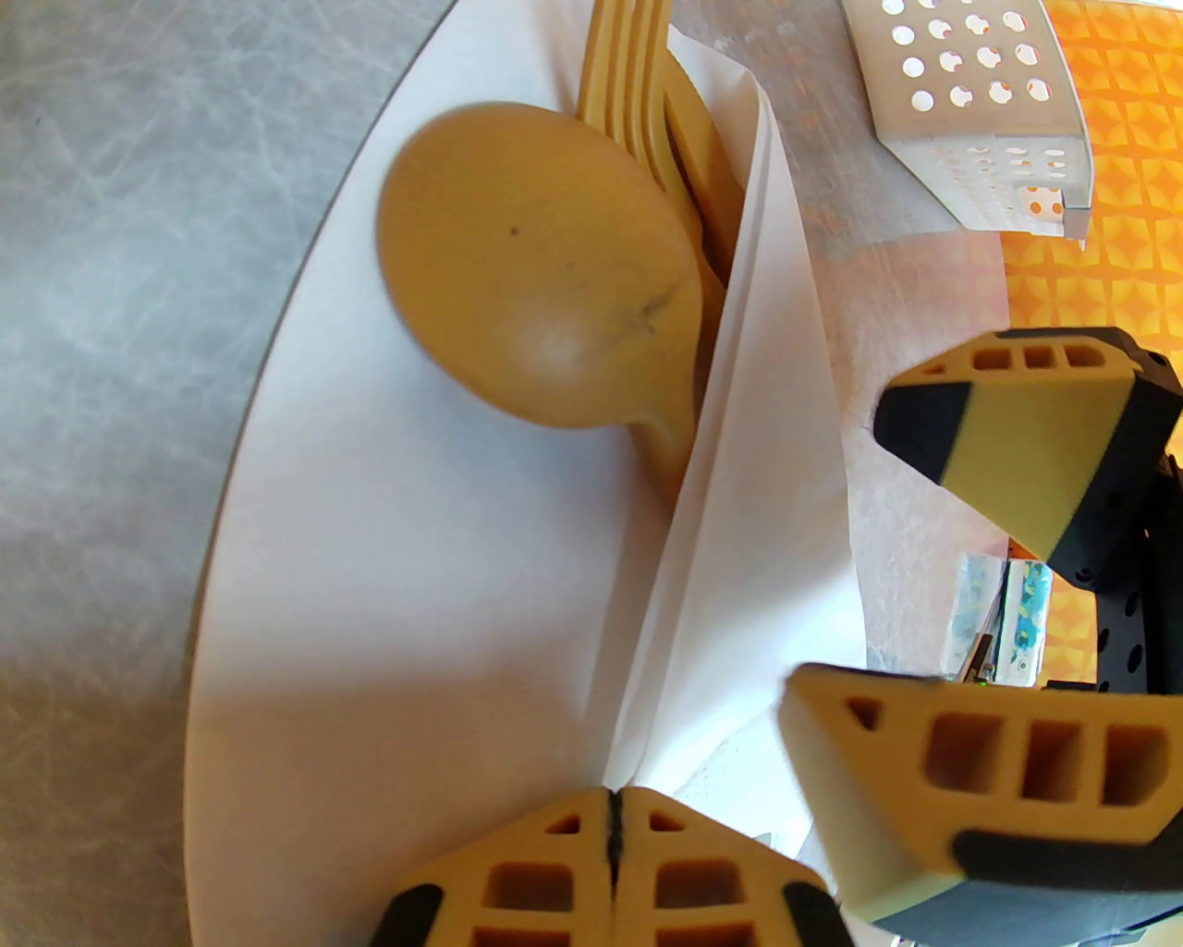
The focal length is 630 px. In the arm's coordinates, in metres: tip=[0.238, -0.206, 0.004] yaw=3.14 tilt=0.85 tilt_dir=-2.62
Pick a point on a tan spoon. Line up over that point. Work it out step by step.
Tan spoon: at (540, 267)
Where the gripper would land: (562, 778)
Error right in the image ≈ -0.017 m
Error up in the image ≈ 0.072 m
Image right, in the arm's axes = (cos(yaw), sin(yaw)) = (cos(3.14), sin(3.14)) = (-1.000, 0.002)
Image up, in the arm's axes = (-sin(yaw), cos(yaw)) = (-0.002, -1.000)
Move = error right * image right + error up * image up = -0.017 * (-1.000, 0.002) + 0.072 * (-0.002, -1.000) = (0.017, -0.072) m
New position = tip + move = (0.238, -0.206) + (0.017, -0.072) = (0.255, -0.278) m
Length of the move = sqrt(0.017^2 + (-0.072)^2) = 0.074 m
Lined up to begin with (within 0.02 m)? 0.074 >= 0.02, so no
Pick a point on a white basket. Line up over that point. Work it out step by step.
White basket: at (971, 93)
Where the gripper would land: (562, 778)
Error right in the image ≈ 0.140 m
Error up in the image ≈ 0.176 m
Image right, in the arm's axes = (cos(yaw), sin(yaw)) = (cos(3.14), sin(3.14)) = (-1.000, 0.002)
Image up, in the arm's axes = (-sin(yaw), cos(yaw)) = (-0.002, -1.000)
Move = error right * image right + error up * image up = 0.140 * (-1.000, 0.002) + 0.176 * (-0.002, -1.000) = (-0.140, -0.176) m
New position = tip + move = (0.238, -0.206) + (-0.140, -0.176) = (0.098, -0.382) m
Length of the move = sqrt((-0.140)^2 + (-0.176)^2) = 0.225 m
Lined up to begin with (within 0.02 m)? 0.225 >= 0.02, so no
